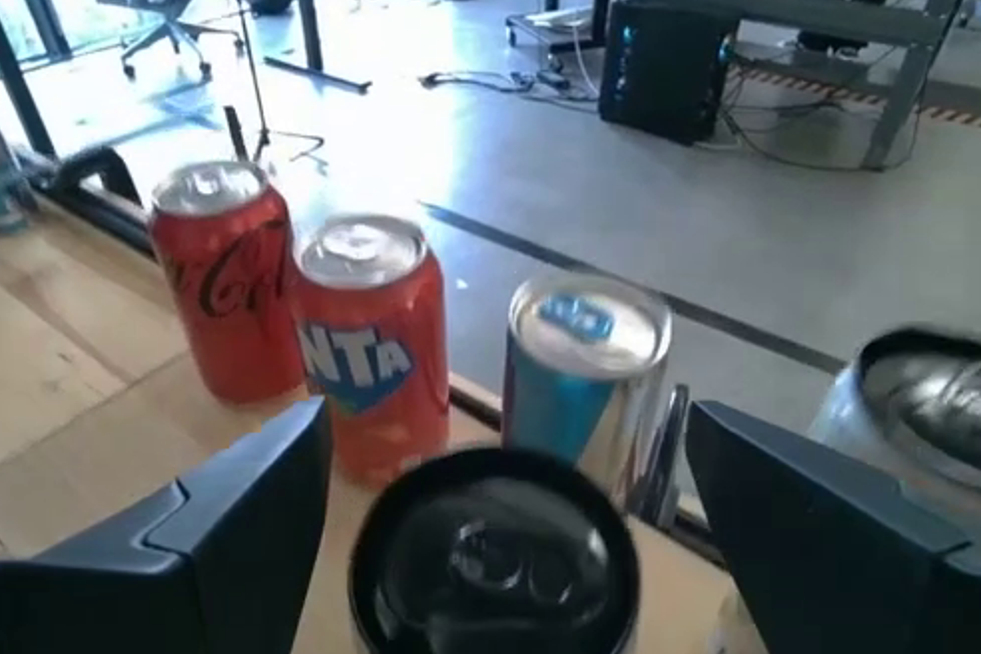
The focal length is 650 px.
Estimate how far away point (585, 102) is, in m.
3.055
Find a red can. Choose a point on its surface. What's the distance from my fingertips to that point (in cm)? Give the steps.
Where the fingertips would meet: at (527, 425), depth: about 10.9 cm
Red can: at (220, 212), depth: about 28.9 cm
Forward = object depth - fingertip depth = 28.9 - 10.9 = 18.0 cm
Right of the fingertips: about -12.0 cm
Down from the fingertips: about -6.4 cm
Distance = sqrt(forward^2 + right^2 + down^2) = sqrt(18.0^2 + (-12.0)^2 + (-6.4)^2) = 22.6 cm
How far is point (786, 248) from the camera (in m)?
2.091
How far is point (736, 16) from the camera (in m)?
2.442
